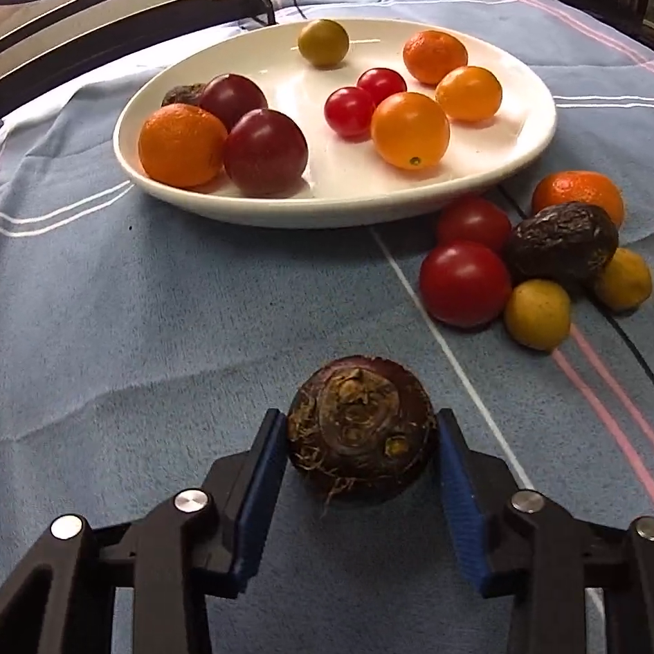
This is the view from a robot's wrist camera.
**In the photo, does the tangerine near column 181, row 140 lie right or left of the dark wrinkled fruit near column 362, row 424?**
left

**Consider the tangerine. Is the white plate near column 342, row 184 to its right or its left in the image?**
right

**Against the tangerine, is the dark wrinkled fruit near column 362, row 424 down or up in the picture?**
down

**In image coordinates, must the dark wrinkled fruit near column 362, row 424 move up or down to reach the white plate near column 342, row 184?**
up

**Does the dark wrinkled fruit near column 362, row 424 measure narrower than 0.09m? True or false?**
true

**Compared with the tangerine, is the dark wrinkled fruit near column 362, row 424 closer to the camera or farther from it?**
closer

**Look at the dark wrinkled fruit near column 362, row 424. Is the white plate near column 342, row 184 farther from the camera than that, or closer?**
farther

